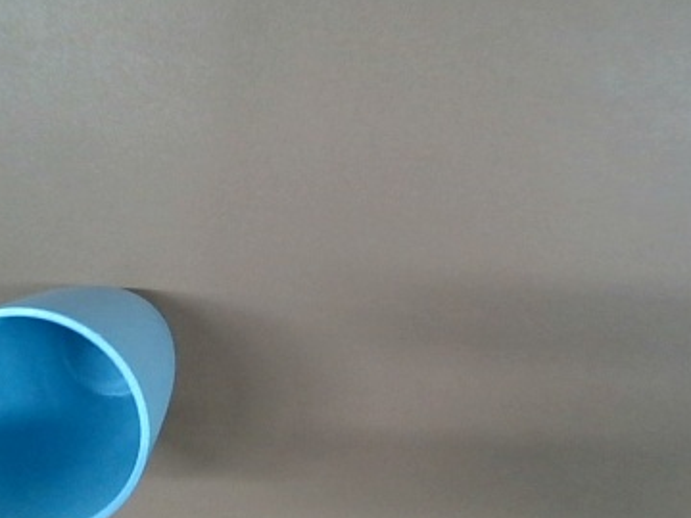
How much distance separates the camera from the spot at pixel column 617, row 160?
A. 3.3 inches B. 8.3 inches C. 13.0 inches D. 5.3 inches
C.
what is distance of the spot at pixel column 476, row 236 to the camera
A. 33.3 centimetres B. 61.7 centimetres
A.
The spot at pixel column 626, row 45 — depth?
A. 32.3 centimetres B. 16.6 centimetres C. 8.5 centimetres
A.
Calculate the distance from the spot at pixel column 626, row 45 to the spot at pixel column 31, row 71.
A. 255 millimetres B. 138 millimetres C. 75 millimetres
A.
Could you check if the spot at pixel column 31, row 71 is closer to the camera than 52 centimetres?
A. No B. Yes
B.
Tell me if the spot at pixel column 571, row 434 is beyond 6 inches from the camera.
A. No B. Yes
B.
